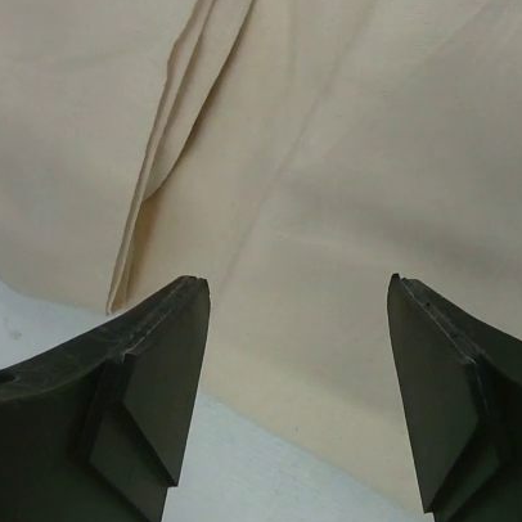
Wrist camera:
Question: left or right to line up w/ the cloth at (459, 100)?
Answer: Right.

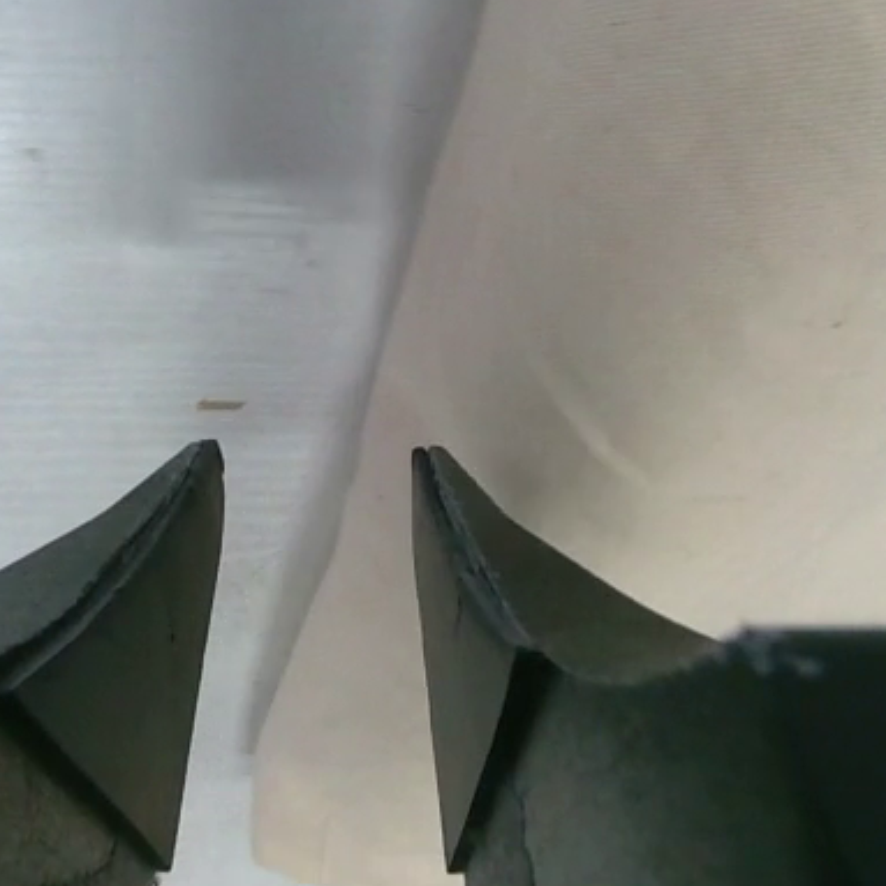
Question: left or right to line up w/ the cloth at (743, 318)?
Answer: Right.

